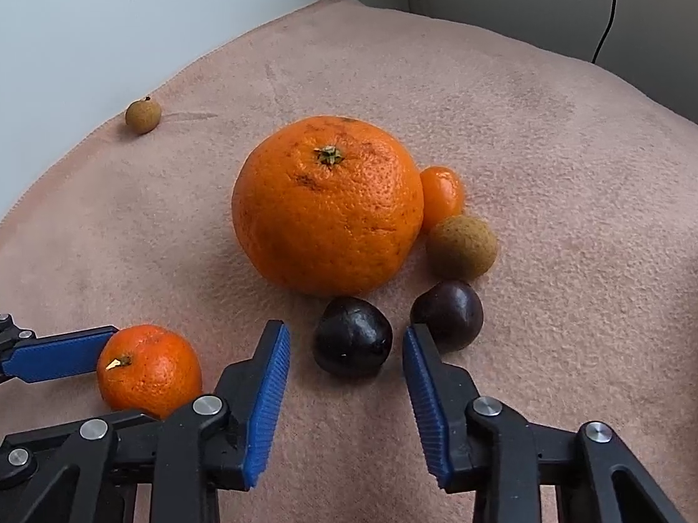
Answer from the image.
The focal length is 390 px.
**After mirroring the image horizontally, which of the two has the smaller x coordinate, the dark round fruit located at (351, 342) or the tiny orange fruit located at (147, 367)?
(A) the dark round fruit
(B) the tiny orange fruit**
(A) the dark round fruit

**If the tiny orange fruit located at (147, 367) were stacked directly on top of the dark round fruit located at (351, 342), which way would the tiny orange fruit located at (147, 367) have to shift sideways in the image: right or left?
(A) right
(B) left**
(A) right

